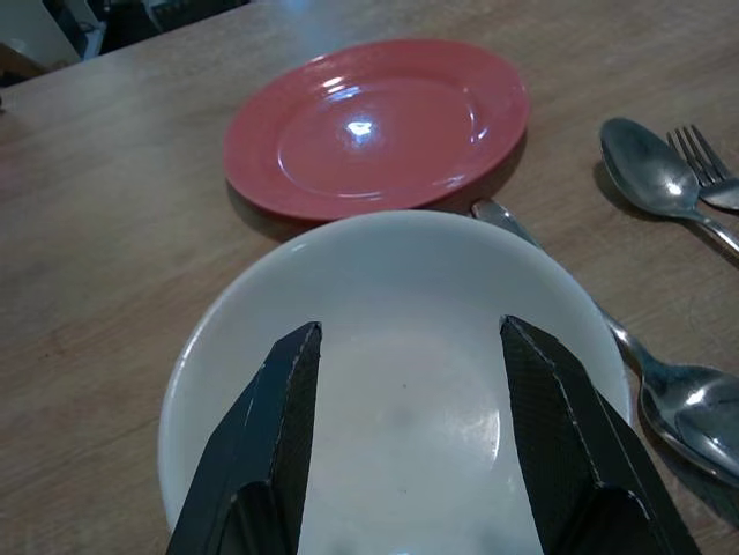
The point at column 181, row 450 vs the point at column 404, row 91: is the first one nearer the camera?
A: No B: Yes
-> B
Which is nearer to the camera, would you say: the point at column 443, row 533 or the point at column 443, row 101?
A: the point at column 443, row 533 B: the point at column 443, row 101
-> A
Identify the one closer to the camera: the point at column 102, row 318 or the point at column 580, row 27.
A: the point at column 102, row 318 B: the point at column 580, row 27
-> A
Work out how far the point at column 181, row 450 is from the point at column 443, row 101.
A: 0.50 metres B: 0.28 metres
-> B
